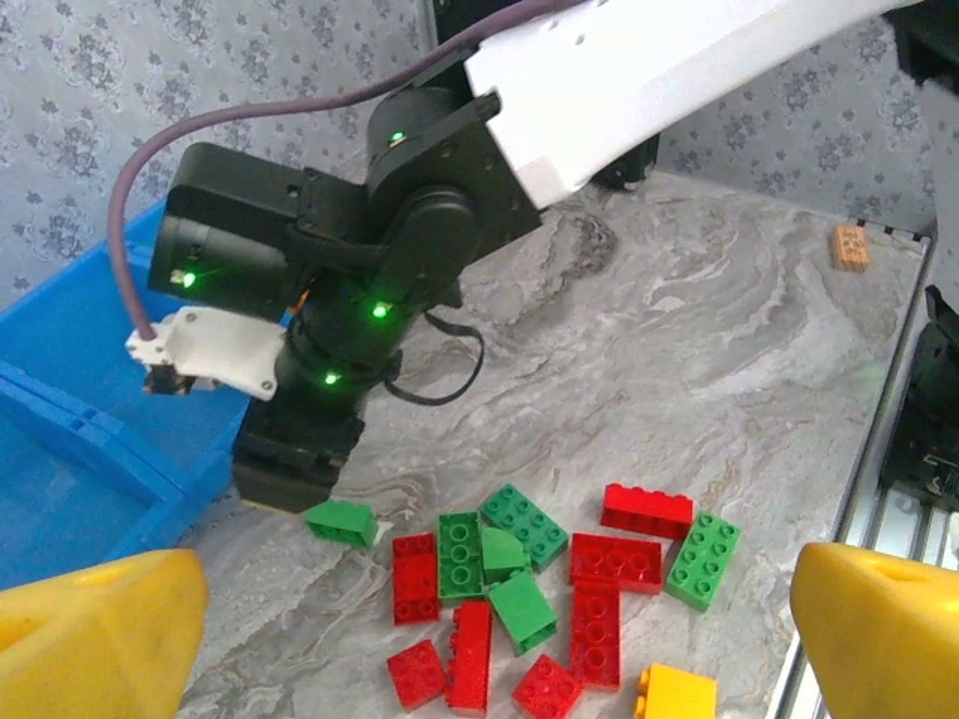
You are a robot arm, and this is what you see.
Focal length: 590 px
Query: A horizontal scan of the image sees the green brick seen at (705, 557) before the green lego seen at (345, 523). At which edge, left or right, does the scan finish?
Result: left
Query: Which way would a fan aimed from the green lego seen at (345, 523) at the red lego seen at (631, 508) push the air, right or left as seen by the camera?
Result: right
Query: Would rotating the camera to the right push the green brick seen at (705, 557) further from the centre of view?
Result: no
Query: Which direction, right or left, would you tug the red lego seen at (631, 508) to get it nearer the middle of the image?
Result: left
